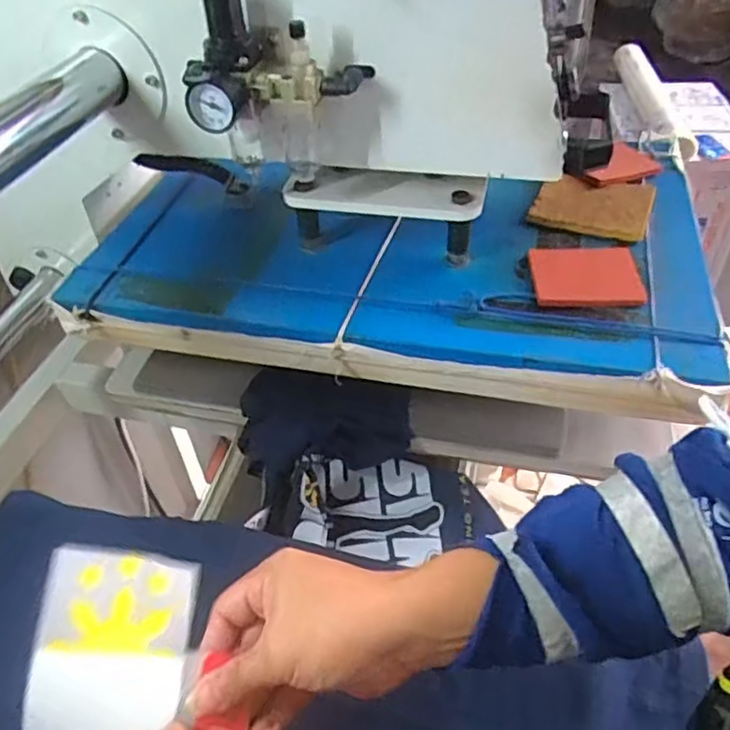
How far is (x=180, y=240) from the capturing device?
73.5cm

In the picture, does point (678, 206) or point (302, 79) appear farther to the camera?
point (678, 206)

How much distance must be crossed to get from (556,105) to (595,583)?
0.353 metres

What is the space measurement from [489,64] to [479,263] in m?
0.188

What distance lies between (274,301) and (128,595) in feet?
0.985

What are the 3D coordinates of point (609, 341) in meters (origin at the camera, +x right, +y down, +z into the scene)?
(0.201, -0.020, 0.535)

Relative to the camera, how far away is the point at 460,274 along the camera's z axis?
1.993 ft

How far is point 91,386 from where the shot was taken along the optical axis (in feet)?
2.908

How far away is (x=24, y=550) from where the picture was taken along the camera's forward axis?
57.7 centimetres

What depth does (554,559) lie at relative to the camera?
0.343 meters

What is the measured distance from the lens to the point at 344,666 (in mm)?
337

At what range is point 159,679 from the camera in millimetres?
357

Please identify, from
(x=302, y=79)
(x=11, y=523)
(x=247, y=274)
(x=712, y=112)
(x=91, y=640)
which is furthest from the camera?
(x=712, y=112)

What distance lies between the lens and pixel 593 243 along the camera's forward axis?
640 millimetres

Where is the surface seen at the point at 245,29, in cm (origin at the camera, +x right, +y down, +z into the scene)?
(-9.4, -26.6, 49.8)

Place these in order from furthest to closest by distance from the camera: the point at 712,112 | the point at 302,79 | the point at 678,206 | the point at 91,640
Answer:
the point at 712,112
the point at 678,206
the point at 302,79
the point at 91,640

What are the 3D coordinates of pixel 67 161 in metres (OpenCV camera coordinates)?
(-0.322, -0.221, 0.686)

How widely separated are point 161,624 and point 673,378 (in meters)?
0.397

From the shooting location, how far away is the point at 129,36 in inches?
21.19

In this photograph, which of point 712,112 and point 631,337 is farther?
point 712,112

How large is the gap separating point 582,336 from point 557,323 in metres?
0.023

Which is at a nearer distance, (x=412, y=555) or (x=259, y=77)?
(x=259, y=77)

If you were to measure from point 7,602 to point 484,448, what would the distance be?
1.446ft
